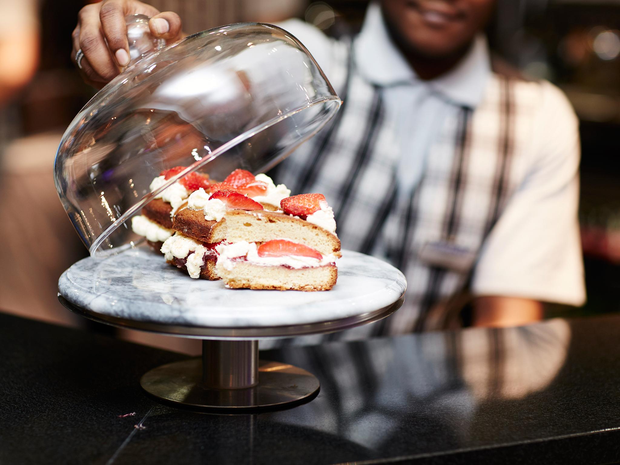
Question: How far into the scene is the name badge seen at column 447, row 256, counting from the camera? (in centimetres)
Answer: ~143.8 cm.

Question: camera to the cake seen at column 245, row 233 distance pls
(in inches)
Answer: ~31.6 in.

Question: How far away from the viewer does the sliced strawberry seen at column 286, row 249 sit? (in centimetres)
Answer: ~79.6 cm.

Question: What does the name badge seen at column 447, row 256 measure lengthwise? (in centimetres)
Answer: ~8.1 cm.

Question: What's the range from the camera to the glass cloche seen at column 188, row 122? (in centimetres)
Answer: ~79.5 cm.

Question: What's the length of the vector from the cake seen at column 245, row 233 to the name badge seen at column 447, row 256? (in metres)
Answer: ~0.685 m.

